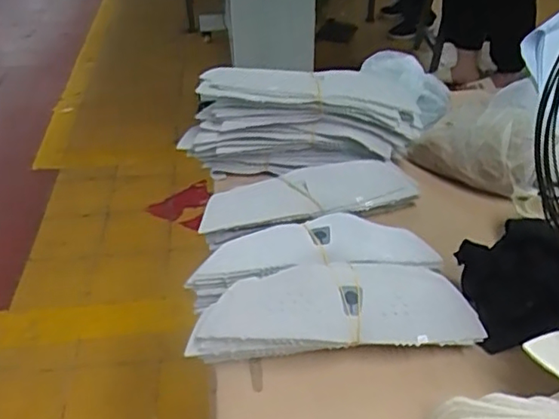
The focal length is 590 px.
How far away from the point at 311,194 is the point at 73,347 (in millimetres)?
1008

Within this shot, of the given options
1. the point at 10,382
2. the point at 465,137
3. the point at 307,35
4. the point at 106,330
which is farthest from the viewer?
the point at 307,35

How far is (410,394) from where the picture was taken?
0.424m

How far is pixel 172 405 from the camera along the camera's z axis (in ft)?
4.255

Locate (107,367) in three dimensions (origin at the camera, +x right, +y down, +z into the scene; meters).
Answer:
(-0.381, 0.350, 1.311)

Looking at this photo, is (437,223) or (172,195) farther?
(172,195)

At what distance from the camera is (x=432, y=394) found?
16.72 inches

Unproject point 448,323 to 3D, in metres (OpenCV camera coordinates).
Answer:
(0.126, 0.085, 0.442)

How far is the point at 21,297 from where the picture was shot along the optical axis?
1525mm

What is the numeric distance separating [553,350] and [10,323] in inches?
54.86

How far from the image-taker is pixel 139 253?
1.658m

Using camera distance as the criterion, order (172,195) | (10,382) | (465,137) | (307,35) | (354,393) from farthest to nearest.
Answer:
1. (307,35)
2. (172,195)
3. (10,382)
4. (465,137)
5. (354,393)

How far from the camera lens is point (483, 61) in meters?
2.534

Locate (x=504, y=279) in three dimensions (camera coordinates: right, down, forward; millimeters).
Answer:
(179, 56, 472)

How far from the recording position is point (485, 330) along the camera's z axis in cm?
44.3

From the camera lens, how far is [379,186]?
581mm

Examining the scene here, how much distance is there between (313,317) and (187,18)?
99.92 inches

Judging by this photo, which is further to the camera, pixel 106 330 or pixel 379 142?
pixel 106 330

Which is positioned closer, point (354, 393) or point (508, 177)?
point (354, 393)

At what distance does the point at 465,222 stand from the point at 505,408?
25.6cm

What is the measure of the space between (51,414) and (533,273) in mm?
1134

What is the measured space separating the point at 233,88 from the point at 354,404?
332 mm

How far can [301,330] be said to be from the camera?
0.424 m
